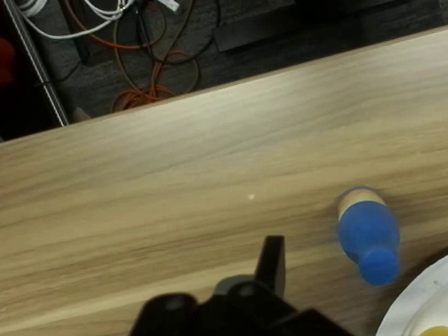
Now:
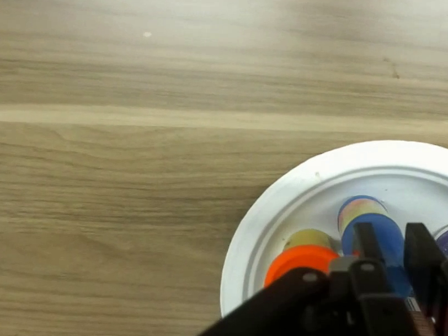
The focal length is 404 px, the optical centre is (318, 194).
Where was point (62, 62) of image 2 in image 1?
[184, 238]
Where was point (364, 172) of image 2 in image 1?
out of view
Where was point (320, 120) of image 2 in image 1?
[421, 227]
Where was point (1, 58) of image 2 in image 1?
[134, 249]
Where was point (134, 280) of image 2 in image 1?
out of view
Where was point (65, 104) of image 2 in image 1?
[194, 272]
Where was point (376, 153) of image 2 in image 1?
out of view
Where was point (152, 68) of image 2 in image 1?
[260, 223]
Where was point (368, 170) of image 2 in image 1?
out of view
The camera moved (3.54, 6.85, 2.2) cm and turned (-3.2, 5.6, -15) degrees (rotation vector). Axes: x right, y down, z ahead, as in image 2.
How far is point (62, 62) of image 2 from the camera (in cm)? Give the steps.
Match in image 1: (184, 238)
Lens distortion: small
With the camera's turn undone = (184, 238) rotated by (3.2, -5.6, 15) degrees = (135, 174)
Shift in y = 174 - 62 = 112 px
Pixels from centre = 174 - 194 = -20 px
Depth = (focal length · move down - pixels from centre · move ahead) / shift = (404 · 6.85 - (-20) · 2.2) / 112 = (2767.4 - (-44)) / 112 = 2811.4 / 112 = 25.1 cm
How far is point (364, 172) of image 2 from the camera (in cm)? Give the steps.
Match in image 1: out of view, so can't triangulate
Depth ≈ 25.2 cm
